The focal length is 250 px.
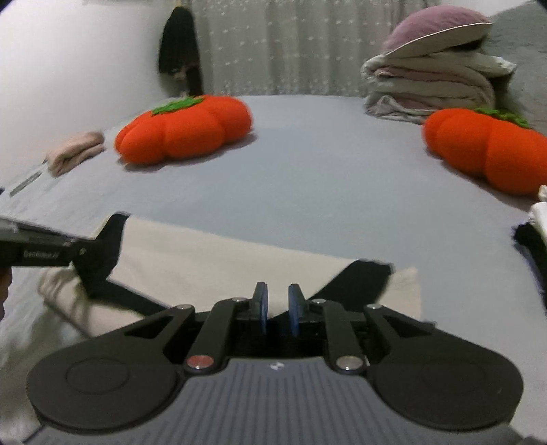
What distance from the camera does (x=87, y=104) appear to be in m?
1.469

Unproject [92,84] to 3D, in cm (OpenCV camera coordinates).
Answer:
(-149.8, -117.1, 144.3)

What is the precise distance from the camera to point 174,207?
1.174ft

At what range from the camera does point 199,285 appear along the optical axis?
0.215 meters

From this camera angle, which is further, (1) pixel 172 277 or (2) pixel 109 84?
(2) pixel 109 84

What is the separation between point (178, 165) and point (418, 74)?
81.3 cm

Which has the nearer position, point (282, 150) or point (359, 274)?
point (359, 274)

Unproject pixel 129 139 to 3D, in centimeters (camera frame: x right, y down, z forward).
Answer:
(-32.6, -19.7, 48.3)

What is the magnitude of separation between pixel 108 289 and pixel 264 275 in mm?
153

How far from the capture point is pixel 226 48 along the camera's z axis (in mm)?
2067

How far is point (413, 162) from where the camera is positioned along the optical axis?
45.0cm

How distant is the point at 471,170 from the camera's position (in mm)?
364

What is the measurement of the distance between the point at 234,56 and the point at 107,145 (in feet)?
6.385

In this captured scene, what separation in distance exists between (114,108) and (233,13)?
57.37 inches

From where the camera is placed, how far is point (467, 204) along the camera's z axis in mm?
313

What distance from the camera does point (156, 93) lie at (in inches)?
86.63

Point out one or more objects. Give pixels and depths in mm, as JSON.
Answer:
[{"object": "pink folded cloth", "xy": [75, 150], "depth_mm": 623}]

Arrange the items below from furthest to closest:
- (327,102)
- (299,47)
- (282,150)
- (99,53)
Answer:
(299,47) → (99,53) → (327,102) → (282,150)
